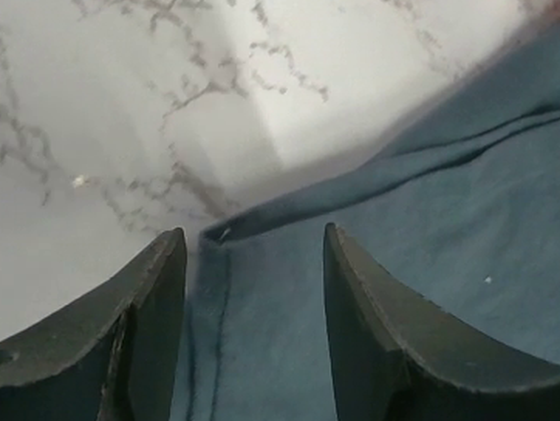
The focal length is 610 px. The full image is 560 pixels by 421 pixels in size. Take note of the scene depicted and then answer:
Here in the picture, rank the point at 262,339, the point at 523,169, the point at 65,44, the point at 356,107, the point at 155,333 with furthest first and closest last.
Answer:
the point at 523,169, the point at 356,107, the point at 262,339, the point at 65,44, the point at 155,333

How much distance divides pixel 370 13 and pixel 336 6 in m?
0.014

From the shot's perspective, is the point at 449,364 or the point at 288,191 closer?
the point at 449,364

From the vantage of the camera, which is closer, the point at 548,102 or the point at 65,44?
the point at 65,44

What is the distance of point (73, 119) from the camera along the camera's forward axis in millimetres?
149

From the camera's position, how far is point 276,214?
0.170m

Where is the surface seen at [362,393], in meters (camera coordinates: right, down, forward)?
(0.012, 0.026, 0.089)

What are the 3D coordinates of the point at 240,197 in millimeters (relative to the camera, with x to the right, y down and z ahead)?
(-12, -4, 180)

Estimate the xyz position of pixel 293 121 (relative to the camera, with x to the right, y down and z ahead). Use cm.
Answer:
(0.4, -2.8, 18.6)

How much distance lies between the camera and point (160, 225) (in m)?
0.167

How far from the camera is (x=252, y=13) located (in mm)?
173

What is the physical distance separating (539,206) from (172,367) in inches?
6.81

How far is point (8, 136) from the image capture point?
0.464 ft

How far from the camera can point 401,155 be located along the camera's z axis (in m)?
0.200

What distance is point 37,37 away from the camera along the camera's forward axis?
0.142 meters

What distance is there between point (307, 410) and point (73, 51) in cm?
12.1

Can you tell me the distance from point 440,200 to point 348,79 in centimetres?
5.1

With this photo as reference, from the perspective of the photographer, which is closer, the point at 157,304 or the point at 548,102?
the point at 157,304

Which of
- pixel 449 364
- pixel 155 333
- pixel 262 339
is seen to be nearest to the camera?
pixel 449 364

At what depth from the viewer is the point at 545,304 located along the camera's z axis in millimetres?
247

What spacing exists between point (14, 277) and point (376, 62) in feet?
0.426

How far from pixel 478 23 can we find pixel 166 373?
7.06 inches

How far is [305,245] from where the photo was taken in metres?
0.173
